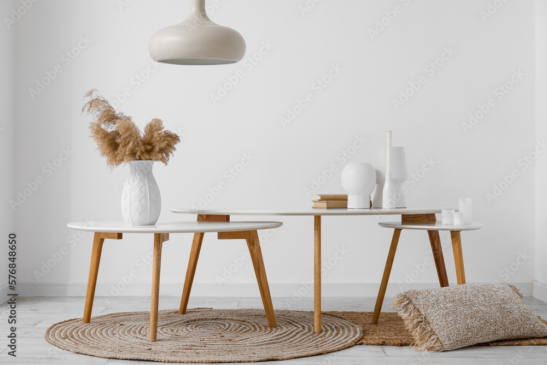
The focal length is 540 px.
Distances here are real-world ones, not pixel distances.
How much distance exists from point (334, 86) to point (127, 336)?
6.34 ft

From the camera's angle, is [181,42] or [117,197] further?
[117,197]

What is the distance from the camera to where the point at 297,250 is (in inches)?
133

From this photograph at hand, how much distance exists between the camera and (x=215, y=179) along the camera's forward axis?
338 centimetres

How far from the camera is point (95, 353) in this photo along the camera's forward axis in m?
2.07

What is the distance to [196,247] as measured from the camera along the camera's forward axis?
2809 mm

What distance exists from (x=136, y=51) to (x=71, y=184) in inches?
36.5

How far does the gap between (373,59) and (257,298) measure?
1.64 metres

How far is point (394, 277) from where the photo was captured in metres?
3.38

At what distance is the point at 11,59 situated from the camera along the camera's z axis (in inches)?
132

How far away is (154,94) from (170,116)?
0.57ft

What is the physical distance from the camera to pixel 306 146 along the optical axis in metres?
3.38

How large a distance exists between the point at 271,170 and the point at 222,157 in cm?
32

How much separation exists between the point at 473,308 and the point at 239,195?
1610mm

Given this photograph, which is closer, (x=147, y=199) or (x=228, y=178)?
(x=147, y=199)

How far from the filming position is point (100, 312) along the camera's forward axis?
114 inches

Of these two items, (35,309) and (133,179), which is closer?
(133,179)

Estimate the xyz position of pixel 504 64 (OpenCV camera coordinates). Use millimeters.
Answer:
(1435, -735, 3377)

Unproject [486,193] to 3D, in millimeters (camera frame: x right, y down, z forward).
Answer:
(1323, 68, 3377)

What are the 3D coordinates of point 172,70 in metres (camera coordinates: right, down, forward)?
(-0.64, -0.70, 3.40)

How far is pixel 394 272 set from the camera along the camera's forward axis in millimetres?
3381
